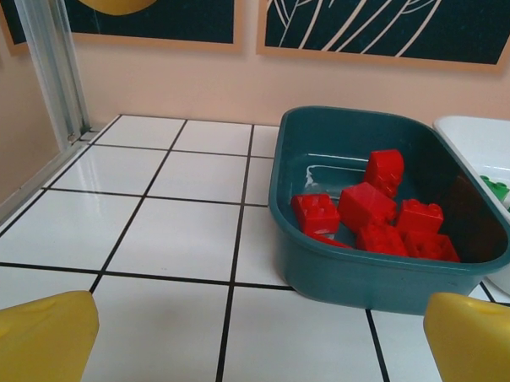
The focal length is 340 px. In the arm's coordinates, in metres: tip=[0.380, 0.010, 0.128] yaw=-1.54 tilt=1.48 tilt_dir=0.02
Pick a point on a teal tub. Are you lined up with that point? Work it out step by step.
Teal tub: at (326, 143)
Going straight down, the gripper lands: below the image
Offset right in the image ≈ 0.088 m
Offset up in the image ≈ 0.310 m
Image right, in the arm's axes = (cos(yaw), sin(yaw)) = (cos(-1.54), sin(-1.54)) = (0.031, -1.000)
Image up, in the arm's axes = (-sin(yaw), cos(yaw)) = (1.000, 0.031)
Move = offset right × image right + offset up × image up = 0.088 × (0.031, -1.000) + 0.310 × (1.000, 0.031) = (0.313, -0.078) m
Target = tip + move = (0.380, 0.010) + (0.313, -0.078) = (0.693, -0.068) m
Distance to move = √(0.313² + (-0.078)²) = 0.323 m
Lined up (within 0.02 m)? 0.323 ≥ 0.02, so no
